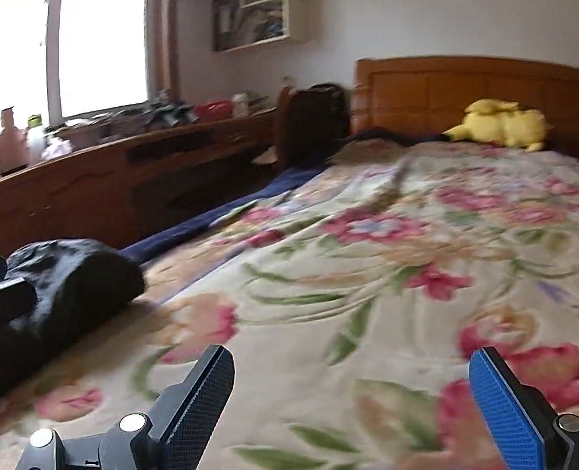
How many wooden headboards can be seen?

There is one wooden headboard.

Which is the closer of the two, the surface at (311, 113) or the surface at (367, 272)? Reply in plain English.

Pretty sure it's the surface at (367, 272).

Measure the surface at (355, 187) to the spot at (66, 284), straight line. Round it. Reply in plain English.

Roughly 0.6 m.

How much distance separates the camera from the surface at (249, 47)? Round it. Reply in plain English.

It's roughly 2.1 m from the lens.

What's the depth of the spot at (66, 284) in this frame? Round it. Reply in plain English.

Close to 0.3 m.

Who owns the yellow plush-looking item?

I can't tell from the photo who owns it.

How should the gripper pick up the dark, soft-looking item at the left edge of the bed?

Pinch a raised fold of it gently and lift slowly, so that it doesn't drag the bedding along.

